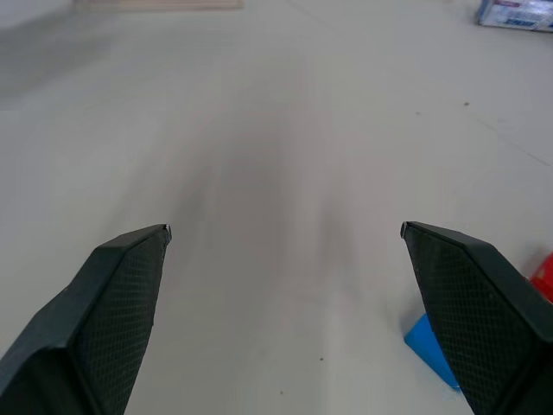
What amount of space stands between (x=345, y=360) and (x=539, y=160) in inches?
8.13

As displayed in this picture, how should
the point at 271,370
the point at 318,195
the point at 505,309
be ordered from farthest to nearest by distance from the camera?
the point at 318,195, the point at 271,370, the point at 505,309

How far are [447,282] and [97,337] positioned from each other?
0.073m

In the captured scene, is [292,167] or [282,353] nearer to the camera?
[282,353]

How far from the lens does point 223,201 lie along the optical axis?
0.661ft

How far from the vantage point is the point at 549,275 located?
0.173 m

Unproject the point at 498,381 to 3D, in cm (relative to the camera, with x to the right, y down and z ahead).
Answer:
(4.2, 3.2, 6.2)

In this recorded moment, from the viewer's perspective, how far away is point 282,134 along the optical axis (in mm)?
245

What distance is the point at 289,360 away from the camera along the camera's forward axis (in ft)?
0.479

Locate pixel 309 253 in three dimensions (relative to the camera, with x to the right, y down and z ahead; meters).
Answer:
(0.021, 0.025, 0.182)

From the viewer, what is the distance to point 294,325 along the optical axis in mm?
157

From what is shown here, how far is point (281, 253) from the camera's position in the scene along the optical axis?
0.593 ft

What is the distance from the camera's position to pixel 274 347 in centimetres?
14.9

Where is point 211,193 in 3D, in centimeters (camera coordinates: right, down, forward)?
(-3.6, -0.8, 20.5)

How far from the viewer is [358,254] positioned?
0.601 feet

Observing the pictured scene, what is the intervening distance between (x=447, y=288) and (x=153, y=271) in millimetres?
72

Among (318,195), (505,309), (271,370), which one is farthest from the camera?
(318,195)

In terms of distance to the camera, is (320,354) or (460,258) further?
(320,354)

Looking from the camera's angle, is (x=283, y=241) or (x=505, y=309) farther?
(x=283, y=241)

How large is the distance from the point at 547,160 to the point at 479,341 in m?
0.239

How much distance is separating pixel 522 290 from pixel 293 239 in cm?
13.0

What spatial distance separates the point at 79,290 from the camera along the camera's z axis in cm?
6.2

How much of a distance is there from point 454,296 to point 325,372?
0.088 metres
